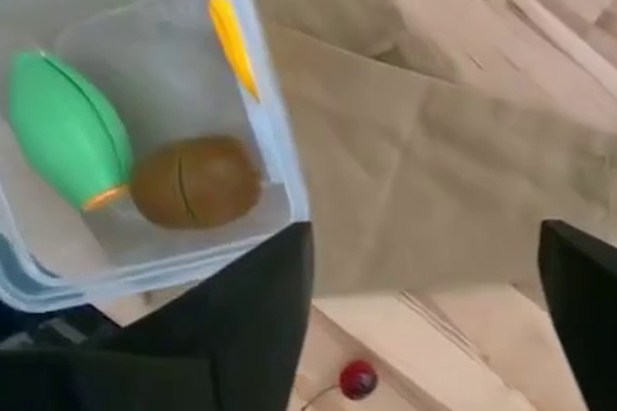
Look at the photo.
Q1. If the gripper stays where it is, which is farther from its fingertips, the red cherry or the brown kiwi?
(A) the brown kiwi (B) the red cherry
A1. (B) the red cherry

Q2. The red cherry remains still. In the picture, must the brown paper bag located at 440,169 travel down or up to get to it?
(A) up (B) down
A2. (B) down

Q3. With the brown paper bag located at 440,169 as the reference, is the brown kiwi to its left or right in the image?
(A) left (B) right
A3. (A) left

